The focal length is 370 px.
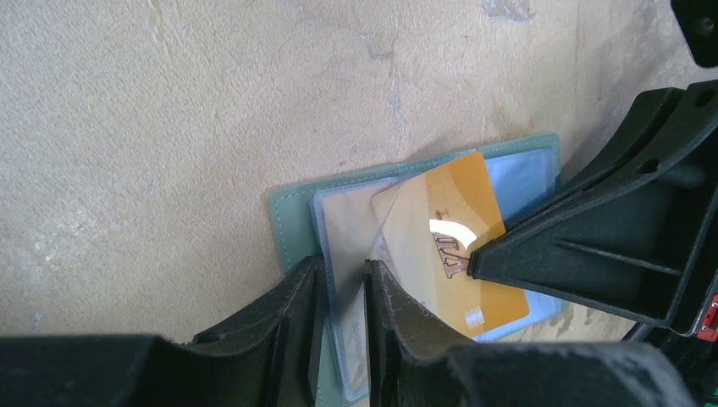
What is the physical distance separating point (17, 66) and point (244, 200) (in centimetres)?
7.6

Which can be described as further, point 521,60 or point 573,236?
point 521,60

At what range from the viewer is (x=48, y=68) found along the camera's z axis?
11.0cm

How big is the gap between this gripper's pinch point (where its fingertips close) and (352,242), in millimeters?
11

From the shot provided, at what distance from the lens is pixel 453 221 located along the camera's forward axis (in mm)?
164

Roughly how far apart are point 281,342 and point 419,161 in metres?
0.114

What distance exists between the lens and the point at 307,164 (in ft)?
0.485

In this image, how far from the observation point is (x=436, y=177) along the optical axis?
16.1 cm

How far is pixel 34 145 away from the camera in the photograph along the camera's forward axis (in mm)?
111

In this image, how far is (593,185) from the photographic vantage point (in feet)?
0.547

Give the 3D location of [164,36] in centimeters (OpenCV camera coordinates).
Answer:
(-6.7, -5.6, 12.1)

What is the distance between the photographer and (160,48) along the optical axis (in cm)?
12.1

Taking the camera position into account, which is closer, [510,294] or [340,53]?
[340,53]

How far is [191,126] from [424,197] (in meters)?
0.096

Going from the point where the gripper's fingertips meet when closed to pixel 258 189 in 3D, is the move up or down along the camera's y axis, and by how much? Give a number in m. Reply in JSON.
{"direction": "up", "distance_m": 0.030}

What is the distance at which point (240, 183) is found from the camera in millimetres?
138

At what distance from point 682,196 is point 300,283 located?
16.0cm

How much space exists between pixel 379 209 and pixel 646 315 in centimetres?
11.9

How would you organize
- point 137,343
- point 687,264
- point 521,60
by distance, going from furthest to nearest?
point 521,60 → point 687,264 → point 137,343

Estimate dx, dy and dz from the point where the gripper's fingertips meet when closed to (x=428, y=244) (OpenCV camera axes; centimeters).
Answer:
(3.6, -0.7, 1.5)

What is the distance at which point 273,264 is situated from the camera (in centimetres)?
14.7

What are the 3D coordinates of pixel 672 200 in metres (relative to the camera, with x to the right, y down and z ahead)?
(0.130, -0.002, 0.152)

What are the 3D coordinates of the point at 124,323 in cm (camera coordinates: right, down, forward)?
(-8.5, 4.2, 12.8)

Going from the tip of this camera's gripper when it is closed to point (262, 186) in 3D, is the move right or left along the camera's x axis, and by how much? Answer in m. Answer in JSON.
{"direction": "left", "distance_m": 0.032}

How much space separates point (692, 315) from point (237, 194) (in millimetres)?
185

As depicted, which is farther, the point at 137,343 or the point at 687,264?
the point at 687,264

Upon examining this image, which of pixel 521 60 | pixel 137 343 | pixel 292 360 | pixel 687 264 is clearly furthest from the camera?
pixel 521 60
